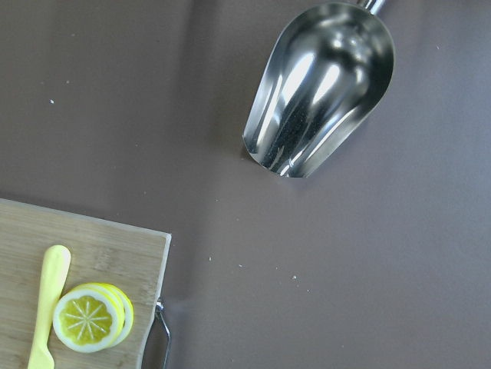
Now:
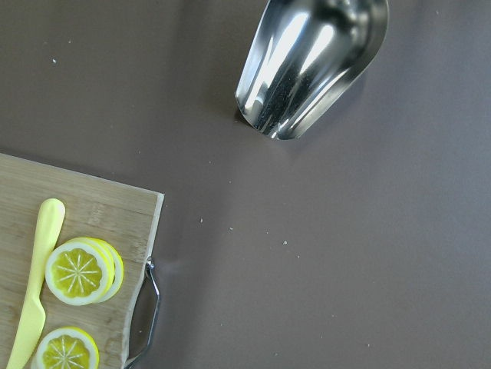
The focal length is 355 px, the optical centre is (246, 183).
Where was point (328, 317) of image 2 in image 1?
[339, 348]
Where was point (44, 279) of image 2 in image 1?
[51, 327]
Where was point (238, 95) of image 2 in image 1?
[245, 134]
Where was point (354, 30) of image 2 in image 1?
[360, 69]
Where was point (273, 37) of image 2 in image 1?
[281, 76]
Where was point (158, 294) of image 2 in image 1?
[169, 335]
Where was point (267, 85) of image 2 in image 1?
[275, 124]
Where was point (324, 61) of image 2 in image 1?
[332, 99]
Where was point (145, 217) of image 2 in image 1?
[153, 259]
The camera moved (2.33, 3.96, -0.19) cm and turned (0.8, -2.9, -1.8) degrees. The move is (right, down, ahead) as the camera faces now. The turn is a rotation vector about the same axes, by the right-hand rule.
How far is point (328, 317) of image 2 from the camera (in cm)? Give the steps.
Match in image 1: (339, 348)
Lens distortion: small
Without the rotation = (339, 348) rotated by (-0.8, 2.9, 1.8) degrees = (354, 360)
Shift in y = 360 − 317 = 43 px
Pixels from centre = 360 − 183 = 177 px
Depth = (focal length × move down − pixels from centre × move ahead) / shift = (355 × 3.96 − 177 × (-0.19)) / 43 = (1405.8 − (-33.63)) / 43 = 1439.43 / 43 = 33.5 cm
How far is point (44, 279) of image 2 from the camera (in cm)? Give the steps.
Match in image 1: (51, 327)
Lens distortion: small
Without the rotation = (51, 327) rotated by (-0.8, 2.9, 1.8) degrees = (68, 323)
Shift in y = 323 − 279 = 44 px
Pixels from centre = 323 − 183 = 140 px
Depth = (focal length × move down − pixels from centre × move ahead) / shift = (355 × 3.96 − 140 × (-0.19)) / 44 = (1405.8 − (-26.6)) / 44 = 1432.4 / 44 = 32.6 cm
